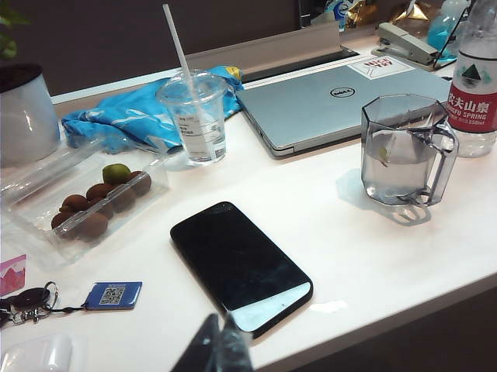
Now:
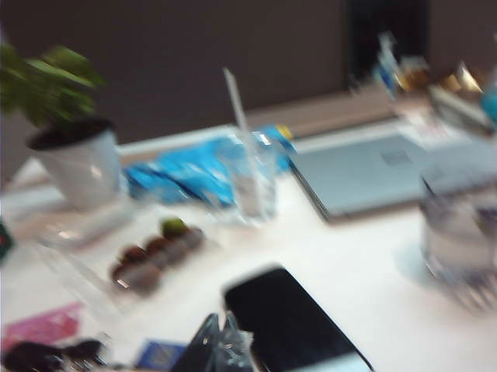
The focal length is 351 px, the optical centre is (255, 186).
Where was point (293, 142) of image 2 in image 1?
[243, 83]
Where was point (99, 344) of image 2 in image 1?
[48, 292]
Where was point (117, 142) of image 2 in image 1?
[52, 90]
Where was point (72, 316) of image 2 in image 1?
[18, 270]
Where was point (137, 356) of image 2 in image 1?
[87, 299]
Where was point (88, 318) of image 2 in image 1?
[34, 269]
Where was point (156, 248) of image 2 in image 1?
[100, 196]
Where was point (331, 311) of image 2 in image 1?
[278, 240]
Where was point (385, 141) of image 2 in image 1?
[333, 76]
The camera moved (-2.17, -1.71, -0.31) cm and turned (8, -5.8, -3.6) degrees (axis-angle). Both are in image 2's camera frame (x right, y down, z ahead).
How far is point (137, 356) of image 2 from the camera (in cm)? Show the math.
Match in image 1: (87, 299)
Lens distortion: small
Corrected for the turn = (87, 299) rotated by (-8, 5.8, 3.6) degrees = (113, 339)
Shift in x = 113 − 137 = -24 px
Pixels from centre = 113 − 255 = -142 px
Depth = (focal length × move right − pixels from centre × move ahead) ÷ shift = (351 × (-2.17) − (-142) × (-0.31)) ÷ (-24) = (-761.67 − 44.02) ÷ (-24) = -805.69 ÷ (-24) = 33.6 cm
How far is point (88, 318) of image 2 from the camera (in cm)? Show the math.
Match in image 1: (34, 269)
Lens distortion: small
Corrected for the turn = (34, 269) rotated by (-8, 5.8, 3.6) degrees = (67, 303)
Shift in x = 67 − 88 = -21 px
Pixels from centre = 67 − 255 = -188 px
Depth = (focal length × move right − pixels from centre × move ahead) ÷ shift = (351 × (-2.17) − (-188) × (-0.31)) ÷ (-21) = (-761.67 − 58.28) ÷ (-21) = -819.95 ÷ (-21) = 39.0 cm
